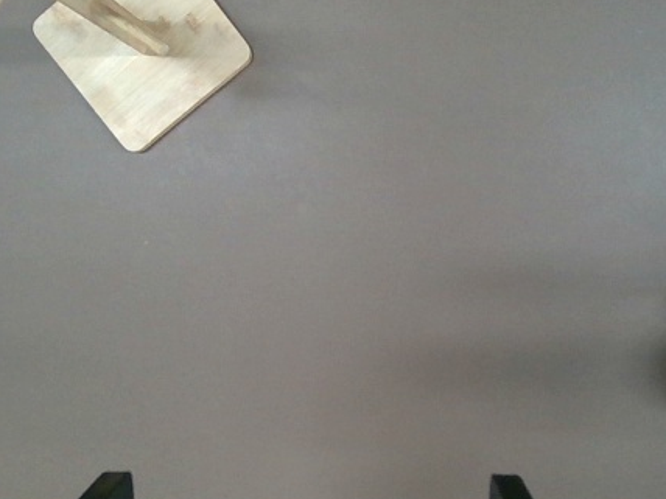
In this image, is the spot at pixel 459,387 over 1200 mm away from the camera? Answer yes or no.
No.

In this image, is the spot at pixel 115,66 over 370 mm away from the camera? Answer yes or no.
Yes.

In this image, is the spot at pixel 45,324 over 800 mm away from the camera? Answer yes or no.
No.

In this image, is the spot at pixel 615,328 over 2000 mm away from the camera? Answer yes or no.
No.

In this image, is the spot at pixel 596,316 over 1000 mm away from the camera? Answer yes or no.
No.

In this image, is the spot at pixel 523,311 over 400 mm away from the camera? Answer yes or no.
Yes.

